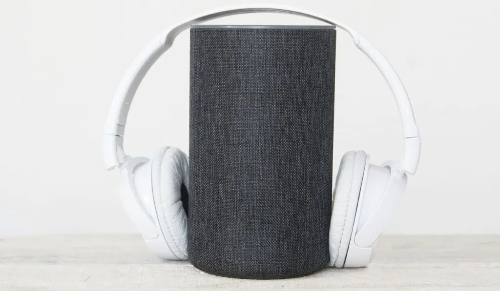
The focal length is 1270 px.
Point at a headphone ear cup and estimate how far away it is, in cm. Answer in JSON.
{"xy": [345, 204], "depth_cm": 77.6}
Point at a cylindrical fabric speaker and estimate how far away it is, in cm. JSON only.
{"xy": [260, 149], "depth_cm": 76.2}
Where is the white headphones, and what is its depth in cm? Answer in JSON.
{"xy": [170, 164], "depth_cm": 80.5}
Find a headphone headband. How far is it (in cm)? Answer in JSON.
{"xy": [165, 44], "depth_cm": 79.7}
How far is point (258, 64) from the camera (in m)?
0.757
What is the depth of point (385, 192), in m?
0.779
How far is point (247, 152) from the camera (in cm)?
76.3
